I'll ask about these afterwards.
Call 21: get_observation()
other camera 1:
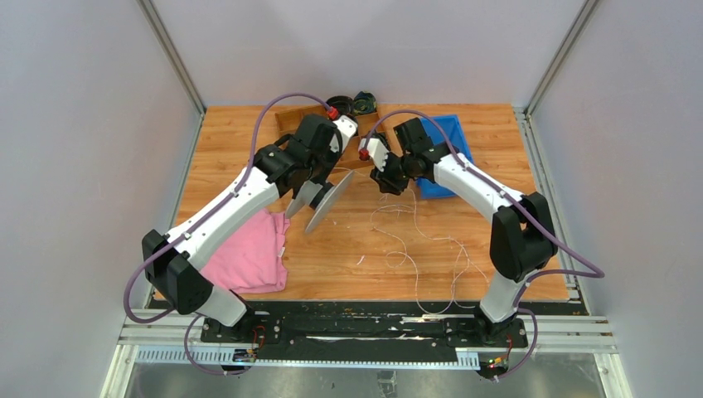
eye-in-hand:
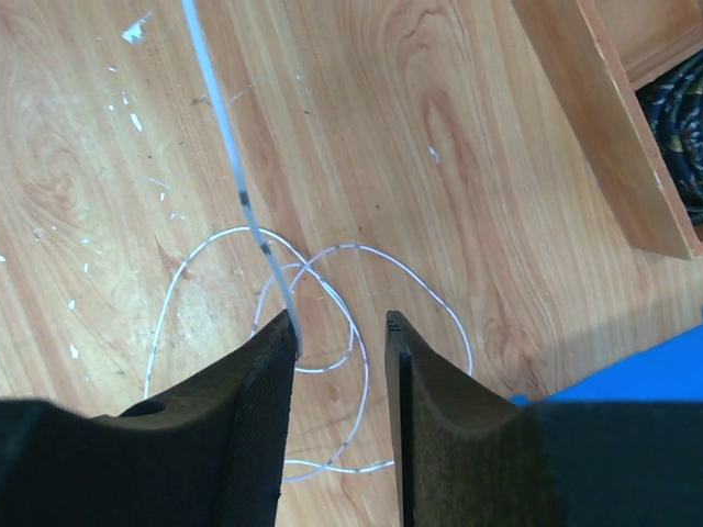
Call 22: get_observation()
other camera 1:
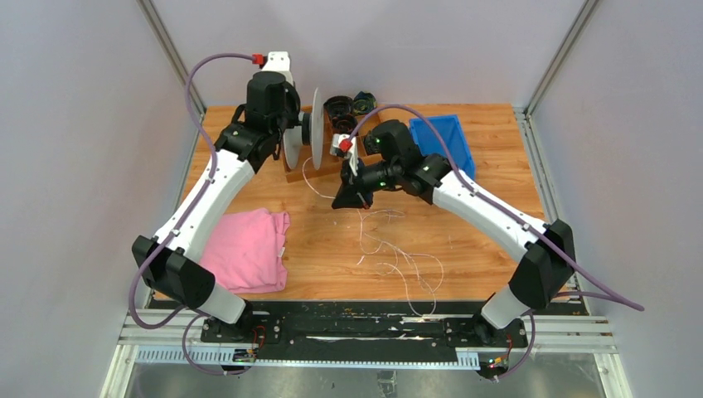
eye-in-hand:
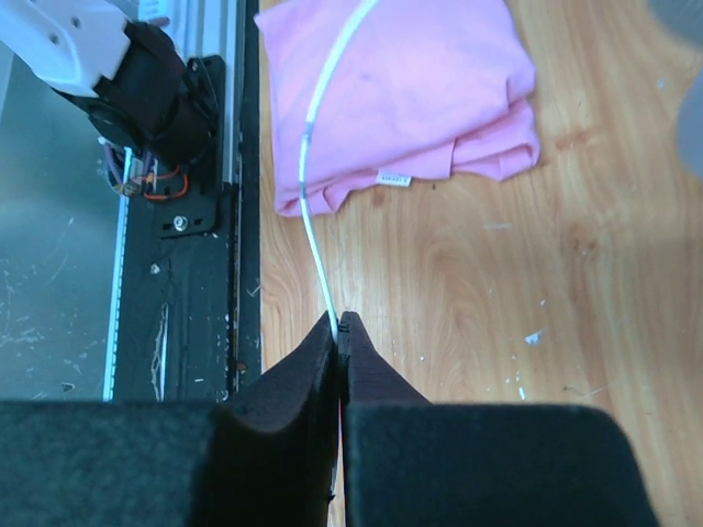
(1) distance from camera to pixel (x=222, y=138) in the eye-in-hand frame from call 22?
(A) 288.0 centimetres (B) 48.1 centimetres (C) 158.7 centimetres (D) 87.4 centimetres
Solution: (B) 48.1 centimetres
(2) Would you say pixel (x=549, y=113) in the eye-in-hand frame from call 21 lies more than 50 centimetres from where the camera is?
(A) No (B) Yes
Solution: (A) No
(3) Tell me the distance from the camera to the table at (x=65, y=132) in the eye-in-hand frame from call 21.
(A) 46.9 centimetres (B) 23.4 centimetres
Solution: (B) 23.4 centimetres
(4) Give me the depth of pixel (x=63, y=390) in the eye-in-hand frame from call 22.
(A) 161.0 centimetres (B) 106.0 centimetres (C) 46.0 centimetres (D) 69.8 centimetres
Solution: (C) 46.0 centimetres
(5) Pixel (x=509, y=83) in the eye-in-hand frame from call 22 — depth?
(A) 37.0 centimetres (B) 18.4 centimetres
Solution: (A) 37.0 centimetres
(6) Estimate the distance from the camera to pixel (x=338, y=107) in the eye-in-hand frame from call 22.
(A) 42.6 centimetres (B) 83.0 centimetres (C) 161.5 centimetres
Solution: (A) 42.6 centimetres
